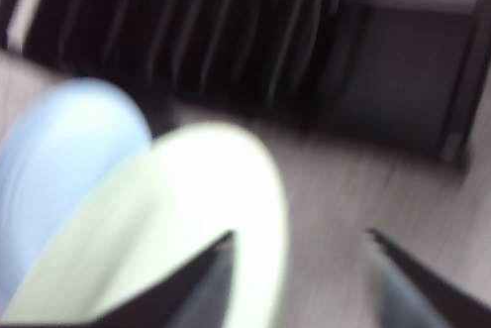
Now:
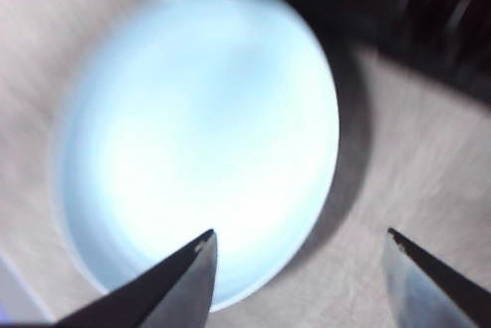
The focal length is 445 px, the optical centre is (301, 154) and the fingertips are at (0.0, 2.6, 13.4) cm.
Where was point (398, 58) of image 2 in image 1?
[198, 103]
